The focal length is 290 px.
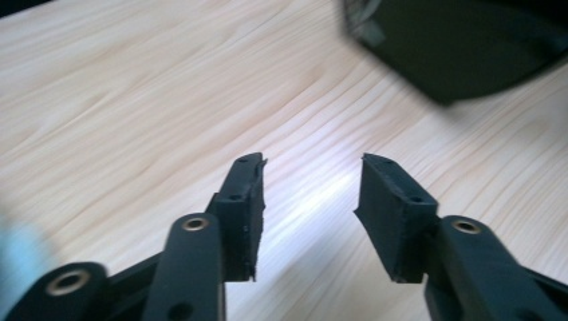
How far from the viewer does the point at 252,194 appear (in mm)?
79

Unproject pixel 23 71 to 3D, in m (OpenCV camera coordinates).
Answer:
(-0.226, -0.078, 0.250)

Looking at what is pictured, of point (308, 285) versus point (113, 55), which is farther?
point (113, 55)

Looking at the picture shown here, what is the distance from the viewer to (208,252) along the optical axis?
0.197 ft

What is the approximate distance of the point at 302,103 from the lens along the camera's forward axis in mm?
190

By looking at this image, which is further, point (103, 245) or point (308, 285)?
point (103, 245)

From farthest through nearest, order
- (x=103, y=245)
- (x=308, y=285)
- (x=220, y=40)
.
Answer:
(x=220, y=40) → (x=103, y=245) → (x=308, y=285)

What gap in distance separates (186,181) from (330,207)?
7.9 cm

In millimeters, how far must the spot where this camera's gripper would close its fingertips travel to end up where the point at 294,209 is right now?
34

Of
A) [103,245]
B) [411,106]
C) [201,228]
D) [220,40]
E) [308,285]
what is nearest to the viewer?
[201,228]

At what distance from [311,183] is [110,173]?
0.117 metres

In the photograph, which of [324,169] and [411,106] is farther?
[411,106]

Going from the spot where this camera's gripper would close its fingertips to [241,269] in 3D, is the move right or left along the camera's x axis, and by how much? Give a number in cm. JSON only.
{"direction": "left", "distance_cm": 2.1}

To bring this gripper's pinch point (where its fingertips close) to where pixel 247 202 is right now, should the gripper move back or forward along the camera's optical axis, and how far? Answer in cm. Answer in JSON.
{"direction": "back", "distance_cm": 3.9}

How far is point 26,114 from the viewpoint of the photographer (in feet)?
0.697

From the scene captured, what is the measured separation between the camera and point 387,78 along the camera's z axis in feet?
0.647

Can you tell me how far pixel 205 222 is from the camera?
0.229 feet

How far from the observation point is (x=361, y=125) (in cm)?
17.3

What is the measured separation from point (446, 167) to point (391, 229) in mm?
92

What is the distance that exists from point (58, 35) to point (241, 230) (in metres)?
0.334

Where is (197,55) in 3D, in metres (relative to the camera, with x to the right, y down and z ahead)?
(-0.071, -0.087, 0.239)

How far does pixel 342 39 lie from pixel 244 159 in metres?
0.176

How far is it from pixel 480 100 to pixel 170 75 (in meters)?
0.215

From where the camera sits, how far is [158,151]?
176 mm

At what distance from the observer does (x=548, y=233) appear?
124mm

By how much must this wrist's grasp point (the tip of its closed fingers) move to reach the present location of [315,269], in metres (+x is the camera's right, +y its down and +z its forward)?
(0.004, 0.039, 0.011)

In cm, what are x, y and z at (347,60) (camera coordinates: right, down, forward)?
(4.7, -7.4, 21.3)
